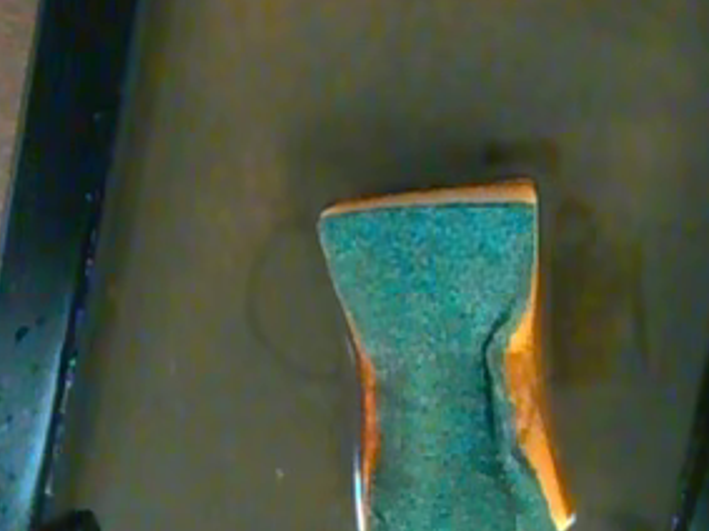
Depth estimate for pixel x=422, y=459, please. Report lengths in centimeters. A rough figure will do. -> ~21 cm
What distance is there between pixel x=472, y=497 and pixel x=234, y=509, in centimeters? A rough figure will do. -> ~8 cm
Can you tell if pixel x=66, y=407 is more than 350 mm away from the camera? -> No
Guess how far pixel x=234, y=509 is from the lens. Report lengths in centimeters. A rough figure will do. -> ~25 cm
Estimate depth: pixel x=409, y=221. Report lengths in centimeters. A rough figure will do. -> ~20 cm
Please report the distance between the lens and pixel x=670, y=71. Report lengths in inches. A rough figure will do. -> ~8 in
